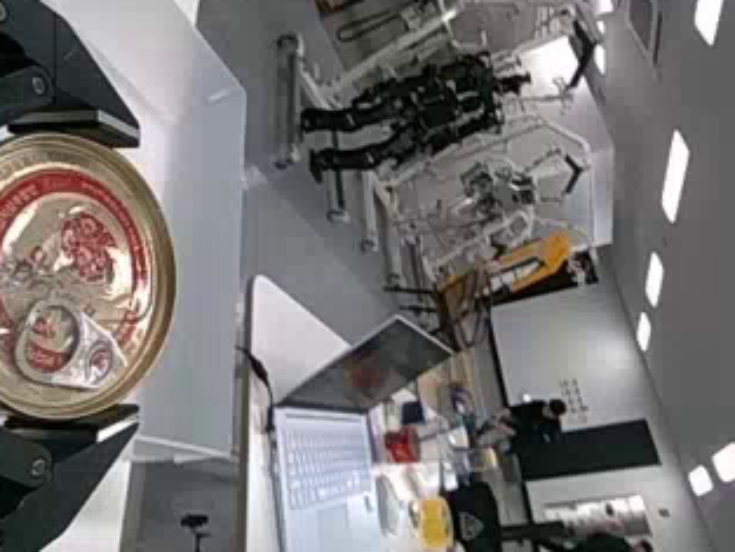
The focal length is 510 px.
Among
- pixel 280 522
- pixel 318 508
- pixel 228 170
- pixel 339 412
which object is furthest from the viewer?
pixel 339 412

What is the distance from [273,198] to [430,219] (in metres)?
2.130

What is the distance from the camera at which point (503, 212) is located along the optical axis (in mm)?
4218

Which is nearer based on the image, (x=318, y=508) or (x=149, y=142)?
(x=149, y=142)

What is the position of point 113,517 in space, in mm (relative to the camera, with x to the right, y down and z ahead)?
(-168, 160, 333)

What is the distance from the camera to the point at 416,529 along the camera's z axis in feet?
3.796

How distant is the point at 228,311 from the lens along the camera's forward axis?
369 millimetres

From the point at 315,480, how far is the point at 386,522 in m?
0.296

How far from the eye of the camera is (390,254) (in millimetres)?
4427

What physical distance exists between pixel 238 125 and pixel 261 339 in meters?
0.416

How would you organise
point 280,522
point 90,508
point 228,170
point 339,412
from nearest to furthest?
point 90,508 < point 228,170 < point 280,522 < point 339,412

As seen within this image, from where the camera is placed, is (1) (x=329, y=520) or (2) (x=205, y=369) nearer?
(2) (x=205, y=369)

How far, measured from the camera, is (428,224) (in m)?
4.641

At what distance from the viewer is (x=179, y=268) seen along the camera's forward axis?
40.8cm

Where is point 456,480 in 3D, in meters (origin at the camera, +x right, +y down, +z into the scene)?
(0.274, 0.631, 1.577)

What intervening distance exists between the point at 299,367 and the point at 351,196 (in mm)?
3079

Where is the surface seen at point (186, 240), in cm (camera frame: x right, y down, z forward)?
(-15.0, -2.9, 41.8)

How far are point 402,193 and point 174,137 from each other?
4.332 metres

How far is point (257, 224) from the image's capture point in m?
2.513

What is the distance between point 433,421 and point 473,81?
2702 millimetres

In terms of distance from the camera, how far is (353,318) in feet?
10.815

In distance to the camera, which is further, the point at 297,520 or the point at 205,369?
the point at 297,520

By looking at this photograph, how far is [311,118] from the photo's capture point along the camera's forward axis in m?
3.246
